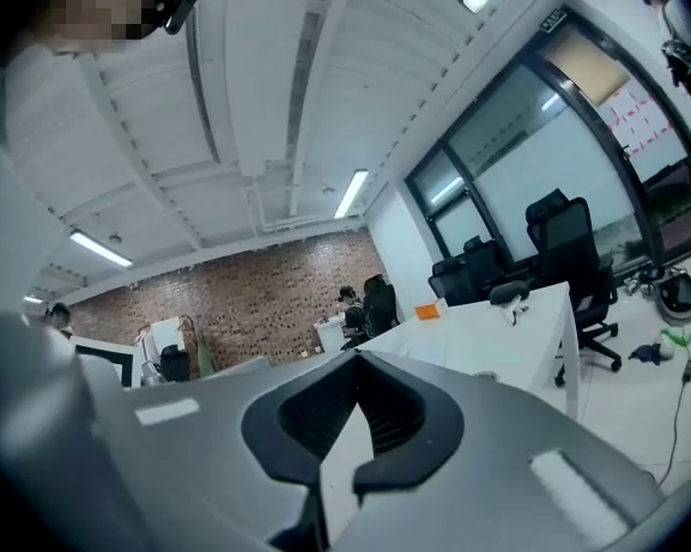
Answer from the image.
Is it the point at 374,143 or the point at 315,228 that's closer to the camera? -> point at 374,143
What's the camera's distance to the point at 511,211 in m? Number only. -> 1.52
Tell me which of the point at 216,175 and the point at 333,176 sits nearer to the lens. -> point at 216,175
Is the camera closer to the point at 446,125 than to the point at 359,212? (yes/no) -> Yes
